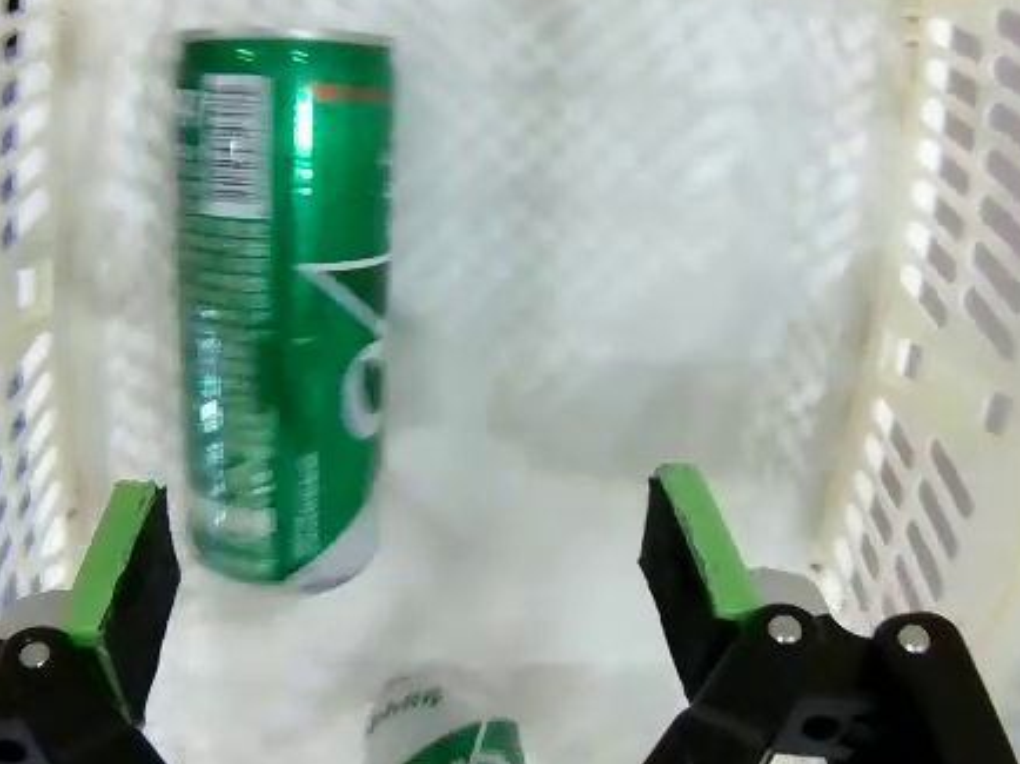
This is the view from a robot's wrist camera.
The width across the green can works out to 4.5 cm.
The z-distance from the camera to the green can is 17.4 cm.
